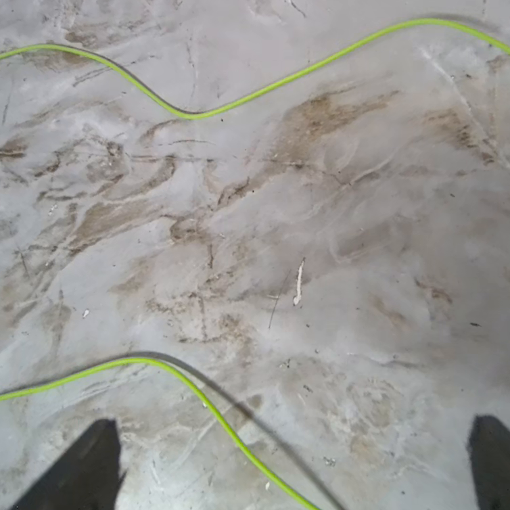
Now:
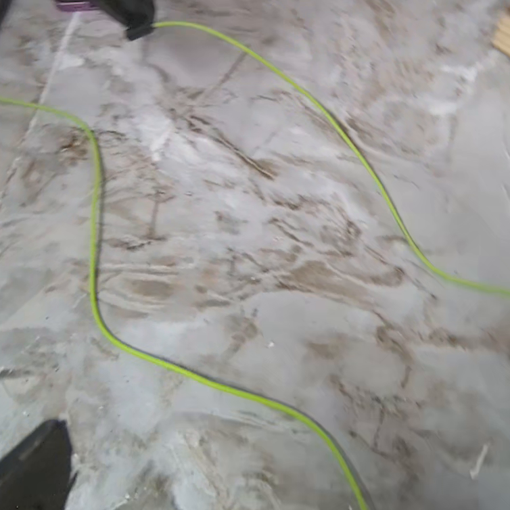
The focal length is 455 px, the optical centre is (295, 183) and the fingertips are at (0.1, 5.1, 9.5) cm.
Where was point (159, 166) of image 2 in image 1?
out of view
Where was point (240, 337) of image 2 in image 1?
[58, 326]
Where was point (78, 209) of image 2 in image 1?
out of view
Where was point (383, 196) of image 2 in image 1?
[134, 88]
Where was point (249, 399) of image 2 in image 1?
[87, 374]
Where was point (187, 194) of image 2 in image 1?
out of view
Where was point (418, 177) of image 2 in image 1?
[154, 46]
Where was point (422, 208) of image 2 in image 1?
[170, 76]
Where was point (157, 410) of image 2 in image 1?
[19, 436]
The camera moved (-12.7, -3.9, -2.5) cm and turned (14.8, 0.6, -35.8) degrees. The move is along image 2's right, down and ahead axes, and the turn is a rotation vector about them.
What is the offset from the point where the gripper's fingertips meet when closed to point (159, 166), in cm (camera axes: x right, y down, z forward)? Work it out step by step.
Same point in image 1: out of view, so can't triangulate
Depth ~ 29.8 cm
Right of the camera = (x - centre x) * depth / focal length = (159 - 295) * 29.8 / 455 = -8.9 cm
Down from the camera = (y - centre y) * depth / focal length = (166 - 183) * 29.8 / 455 = -1.1 cm
Offset = (right, down, depth) - fingertips = (-8.9, -1.1, 29.8) - (0.1, 5.1, 9.5) = (-9.0, -6.2, 20.3) cm
Is that point where the fingertips would close? no
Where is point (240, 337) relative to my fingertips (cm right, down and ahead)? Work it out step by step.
Same point in image 1: (58, 326)
Lens distortion: small
With the camera's turn undone = (58, 326) rotated by (-14.8, -0.6, 35.8) degrees = (-44, 271)
Shift in x = -44 - 240 = -284 px
Pixels from centre = -44 - 295 = -339 px
Depth = (focal length * move right - pixels from centre * move ahead) / shift = (455 * (-12.7) - (-339) * (-2.5)) / (-284) = (-5778.5 - 847.5) / (-284) = -6626 / (-284) = 23.3 cm
Right of the camera ~ -2.8 cm
Down from the camera ~ 7.4 cm
Offset = (right, down, depth) - fingertips = (-2.8, 7.4, 23.3) - (0.1, 5.1, 9.5) = (-2.9, 2.3, 13.8) cm
Is that point where the fingertips would close? no
